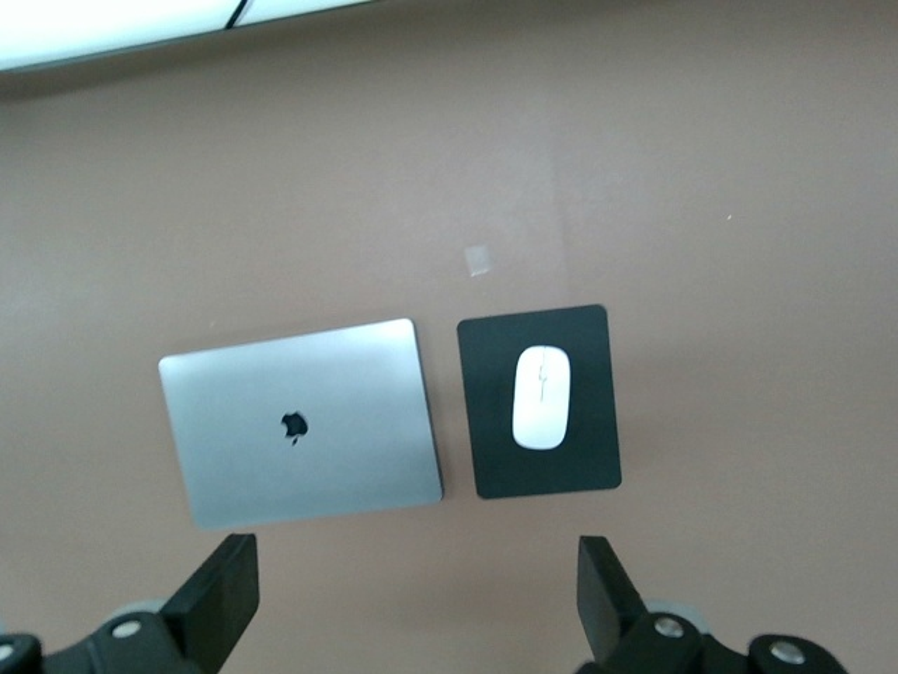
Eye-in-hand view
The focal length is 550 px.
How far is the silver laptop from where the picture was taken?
~611 mm
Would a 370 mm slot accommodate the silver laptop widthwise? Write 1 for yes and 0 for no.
1
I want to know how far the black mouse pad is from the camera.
~604 mm
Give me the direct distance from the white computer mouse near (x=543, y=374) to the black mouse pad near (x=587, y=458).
~112 mm
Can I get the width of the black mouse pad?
~163 mm
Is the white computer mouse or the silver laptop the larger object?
The silver laptop
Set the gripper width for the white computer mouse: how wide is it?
~57 mm
